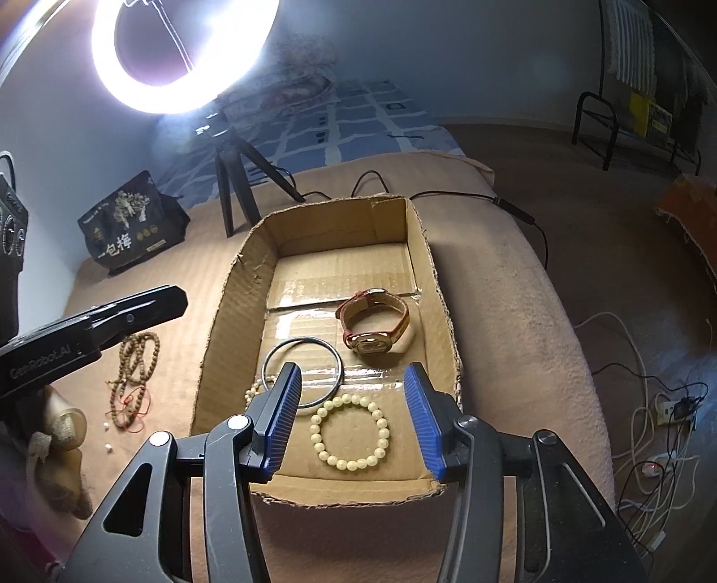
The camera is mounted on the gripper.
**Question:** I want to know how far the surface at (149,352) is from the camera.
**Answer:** approximately 28.5 cm

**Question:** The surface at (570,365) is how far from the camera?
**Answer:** approximately 18.8 cm

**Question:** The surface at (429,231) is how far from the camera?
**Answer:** approximately 31.4 cm

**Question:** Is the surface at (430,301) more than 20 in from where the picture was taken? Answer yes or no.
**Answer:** no

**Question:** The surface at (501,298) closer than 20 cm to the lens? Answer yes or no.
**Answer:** no

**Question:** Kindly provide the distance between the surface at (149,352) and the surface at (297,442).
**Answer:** approximately 24.5 cm

